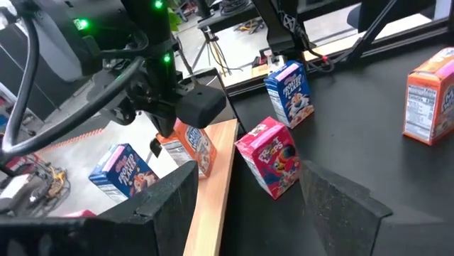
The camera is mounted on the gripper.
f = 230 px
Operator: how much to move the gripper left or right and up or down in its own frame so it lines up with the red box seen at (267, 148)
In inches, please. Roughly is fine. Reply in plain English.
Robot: The gripper should go 2 inches right and 3 inches down.
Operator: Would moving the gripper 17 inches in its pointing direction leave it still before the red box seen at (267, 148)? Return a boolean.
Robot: False
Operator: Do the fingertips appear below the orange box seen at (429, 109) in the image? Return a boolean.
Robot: True.
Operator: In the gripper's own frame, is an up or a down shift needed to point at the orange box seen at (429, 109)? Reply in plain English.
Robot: Move down.
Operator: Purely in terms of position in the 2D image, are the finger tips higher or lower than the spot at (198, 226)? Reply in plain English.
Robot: In the 2D image, the finger tips appear higher than the spot at (198, 226).
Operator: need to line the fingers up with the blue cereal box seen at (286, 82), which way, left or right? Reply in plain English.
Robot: Hmm, right.
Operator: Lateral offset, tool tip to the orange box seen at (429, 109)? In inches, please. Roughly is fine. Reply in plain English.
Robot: Approximately 11 inches right.
